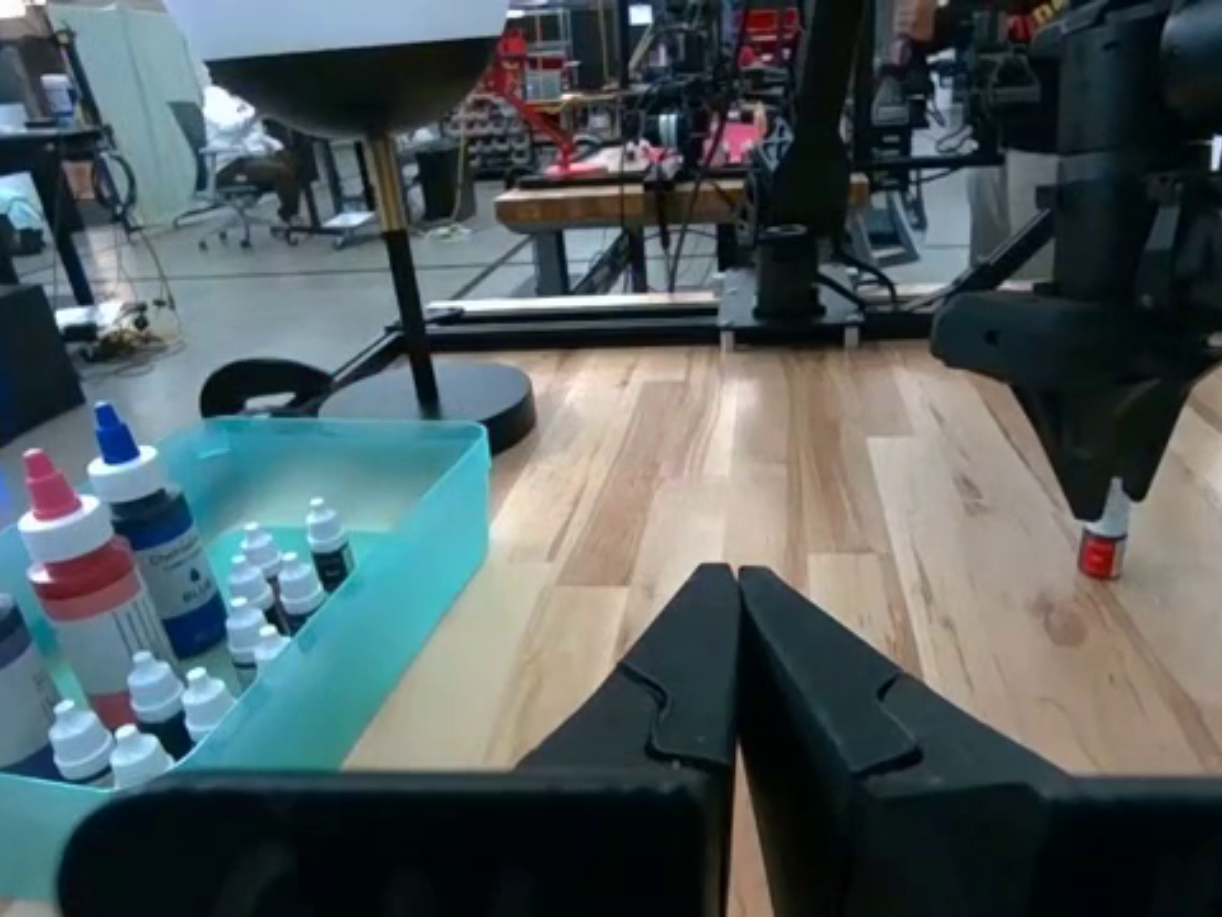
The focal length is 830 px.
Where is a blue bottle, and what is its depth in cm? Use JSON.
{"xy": [146, 505], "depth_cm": 35.8}
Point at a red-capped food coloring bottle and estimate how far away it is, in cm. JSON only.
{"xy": [85, 574], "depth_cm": 31.5}
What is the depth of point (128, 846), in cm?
3.4
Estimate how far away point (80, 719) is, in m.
0.287
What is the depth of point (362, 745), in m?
0.326
